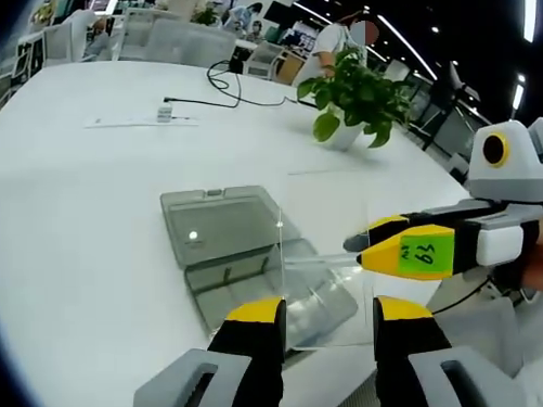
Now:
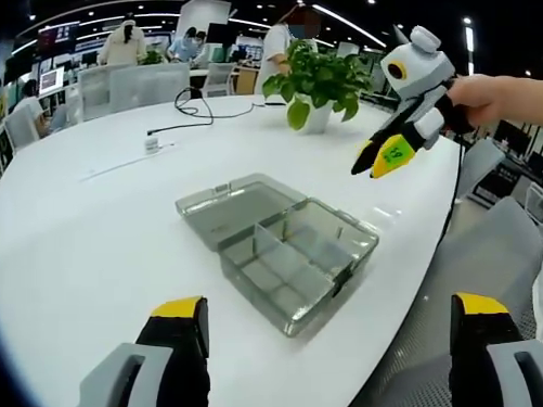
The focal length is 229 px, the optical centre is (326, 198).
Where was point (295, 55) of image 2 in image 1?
[342, 63]
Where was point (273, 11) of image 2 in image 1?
[338, 8]
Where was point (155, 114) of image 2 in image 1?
[185, 77]
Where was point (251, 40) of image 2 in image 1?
[309, 30]
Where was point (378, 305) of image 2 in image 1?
[333, 371]
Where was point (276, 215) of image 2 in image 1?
[261, 248]
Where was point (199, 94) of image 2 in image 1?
[240, 67]
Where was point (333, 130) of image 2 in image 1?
[357, 152]
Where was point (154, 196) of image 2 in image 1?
[146, 175]
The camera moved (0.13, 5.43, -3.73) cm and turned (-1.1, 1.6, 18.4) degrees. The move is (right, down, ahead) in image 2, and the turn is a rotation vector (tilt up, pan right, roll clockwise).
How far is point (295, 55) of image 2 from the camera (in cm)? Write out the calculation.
Match in image 1: (342, 63)
Lens distortion: too large to triangulate
Depth by eye: about 65.6 cm
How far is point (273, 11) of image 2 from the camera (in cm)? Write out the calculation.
Match in image 1: (338, 8)
Lens distortion: too large to triangulate
Depth by eye: about 404.7 cm
